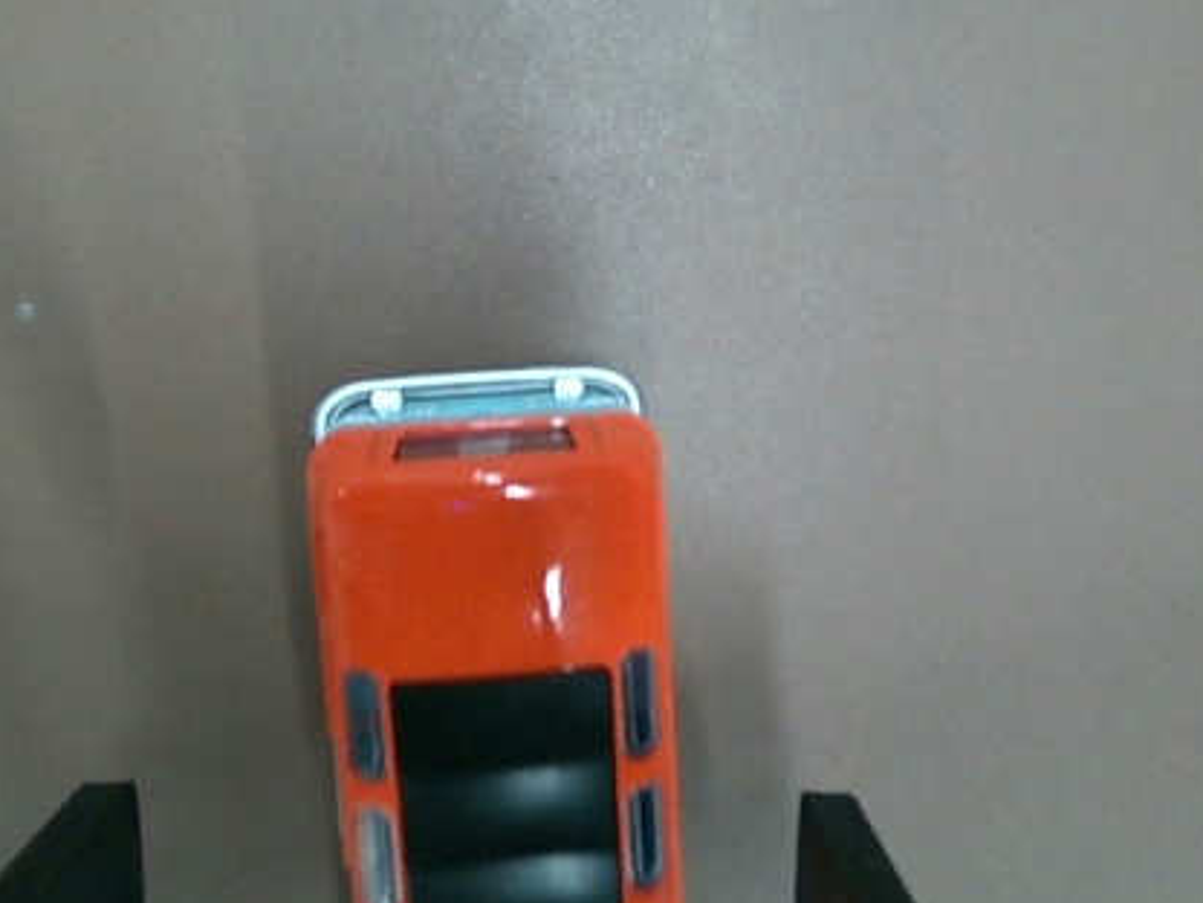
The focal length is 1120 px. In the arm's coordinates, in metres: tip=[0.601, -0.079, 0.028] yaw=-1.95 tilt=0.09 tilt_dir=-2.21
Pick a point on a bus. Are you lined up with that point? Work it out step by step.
Bus: at (498, 788)
Going straight down, the gripper lands at: (480, 820)
Error right in the image ≈ 0.003 m
Error up in the image ≈ 0.015 m
Image right, in the arm's axes = (cos(yaw), sin(yaw)) = (cos(-1.95), sin(-1.95)) = (-0.370, -0.929)
Image up, in the arm's axes = (-sin(yaw), cos(yaw)) = (0.929, -0.370)
Move = error right × image right + error up × image up = 0.003 × (-0.370, -0.929) + 0.015 × (0.929, -0.370) = (0.013, -0.008) m
New position = tip + move = (0.601, -0.079) + (0.013, -0.008) = (0.614, -0.087) m
Length of the move = √(0.013² + (-0.008)²) = 0.015 m
Lined up (within 0.02 m)? 0.015 < 0.02, so yes
